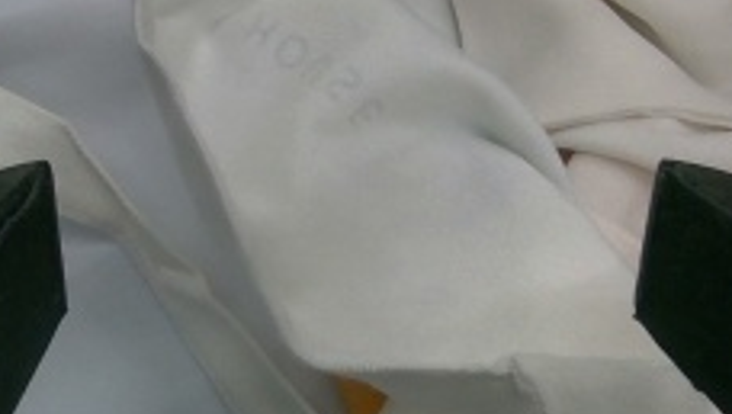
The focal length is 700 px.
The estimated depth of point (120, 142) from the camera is 21 centimeters.
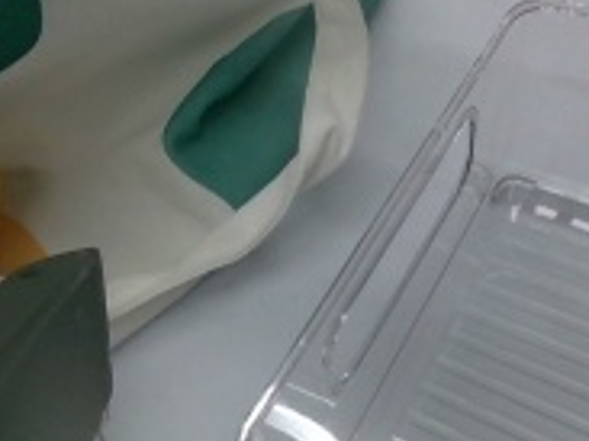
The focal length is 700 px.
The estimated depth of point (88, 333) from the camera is 9 centimeters.
